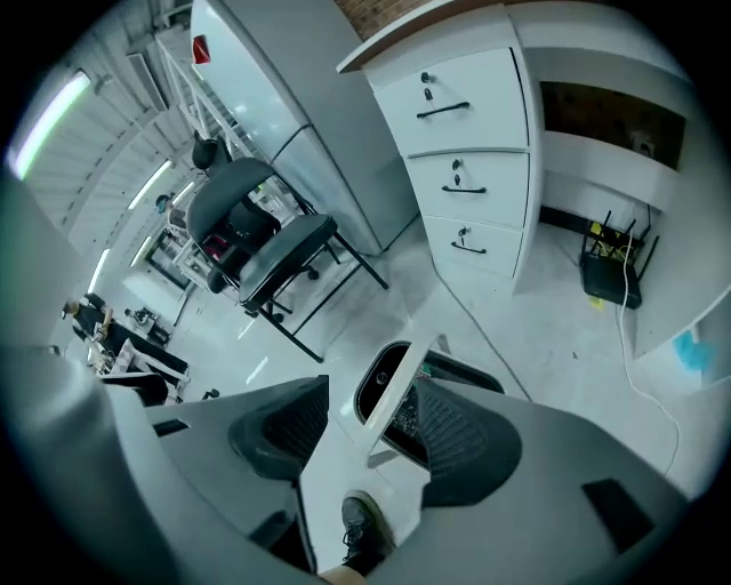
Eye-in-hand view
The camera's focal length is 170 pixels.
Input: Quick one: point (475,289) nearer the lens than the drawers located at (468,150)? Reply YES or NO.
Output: NO
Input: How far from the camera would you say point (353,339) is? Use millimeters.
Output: Roughly 700 mm from the viewpoint.
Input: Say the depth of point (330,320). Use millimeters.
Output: Approximately 820 mm.
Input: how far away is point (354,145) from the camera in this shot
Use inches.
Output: It's about 22.5 in away.
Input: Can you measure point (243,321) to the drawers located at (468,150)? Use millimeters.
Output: ~1711 mm
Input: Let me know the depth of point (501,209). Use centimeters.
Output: It's roughly 32.0 cm from the lens.
